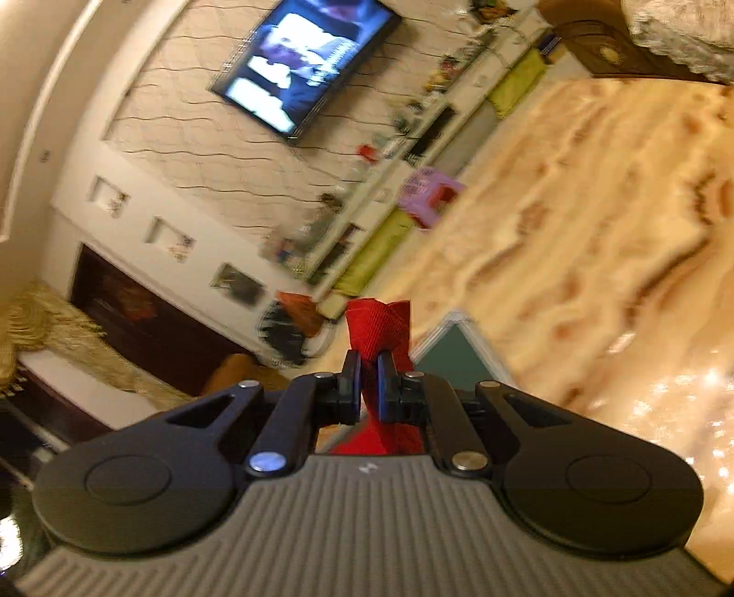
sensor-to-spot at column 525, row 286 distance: 441mm.
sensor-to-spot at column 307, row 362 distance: 2250mm.
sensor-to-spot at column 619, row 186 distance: 366mm.
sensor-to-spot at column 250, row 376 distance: 1746mm.
